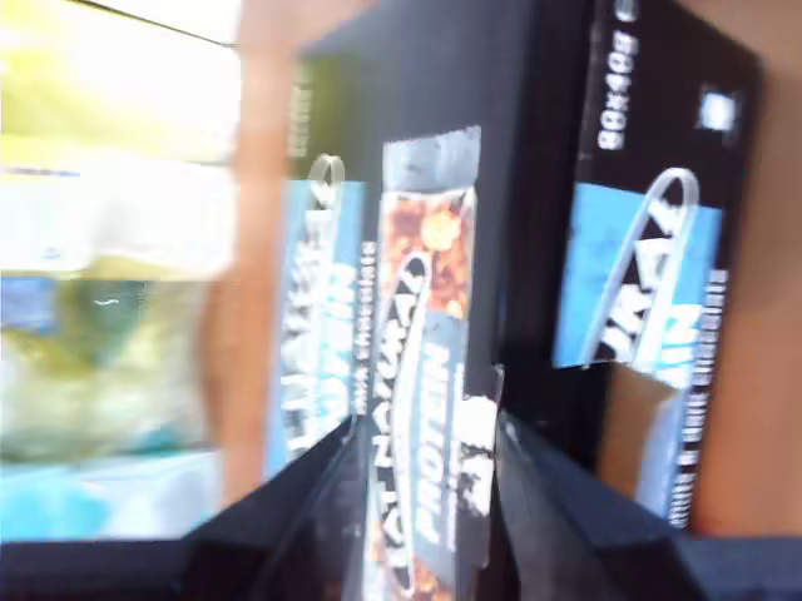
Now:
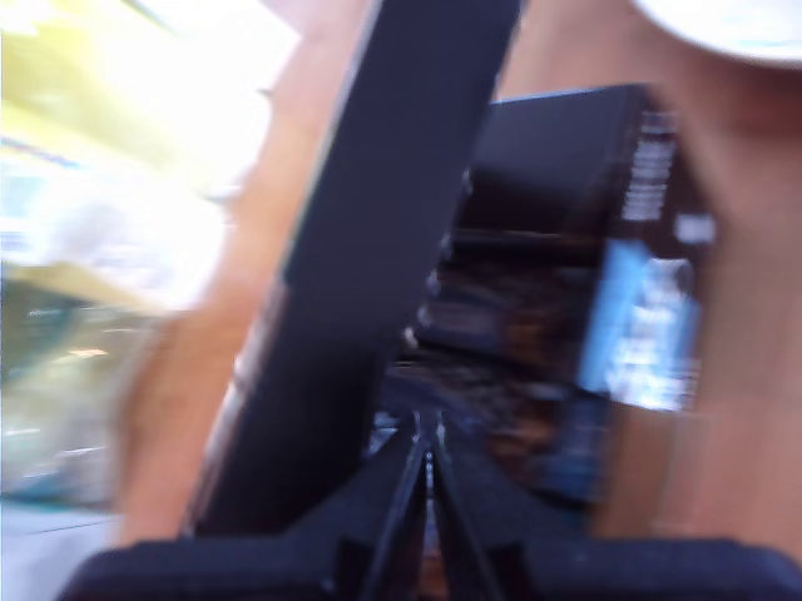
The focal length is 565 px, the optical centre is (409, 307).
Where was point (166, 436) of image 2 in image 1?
[236, 380]
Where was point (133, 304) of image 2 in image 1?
[177, 276]
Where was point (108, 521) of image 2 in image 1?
[213, 455]
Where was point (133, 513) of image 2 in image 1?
[230, 446]
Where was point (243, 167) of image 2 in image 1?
[231, 124]
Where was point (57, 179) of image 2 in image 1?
[70, 188]
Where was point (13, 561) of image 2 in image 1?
[146, 501]
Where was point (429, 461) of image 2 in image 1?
on the gripper
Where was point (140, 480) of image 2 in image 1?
[228, 418]
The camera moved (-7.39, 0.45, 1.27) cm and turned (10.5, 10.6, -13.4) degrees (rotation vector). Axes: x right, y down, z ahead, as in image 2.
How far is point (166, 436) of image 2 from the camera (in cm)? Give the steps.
Match in image 1: (236, 380)
Lens distortion: small
Without the rotation = (236, 380) rotated by (-10.5, -10.6, 13.4) degrees = (78, 438)
Disparity in x = 78 - 166 = -88 px
Pixels from centre = 78 - 409 = -331 px
Depth = (focal length * move right - pixels from centre * move ahead) / disparity = (565 * (-7.39) - (-331) * 1.27) / (-88) = (-4175.35 - (-420.37)) / (-88) = -3754.98 / (-88) = 42.7 cm
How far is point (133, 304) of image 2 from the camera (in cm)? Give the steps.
Match in image 1: (177, 276)
Lens distortion: small
Without the rotation = (177, 276) rotated by (-10.5, -10.6, 13.4) degrees = (47, 310)
Disparity in x = 47 - 133 = -86 px
Pixels from centre = 47 - 409 = -362 px
Depth = (focal length * move right - pixels from centre * move ahead) / disparity = (565 * (-7.39) - (-362) * 1.27) / (-86) = (-4175.35 - (-459.74)) / (-86) = -3715.61 / (-86) = 43.2 cm
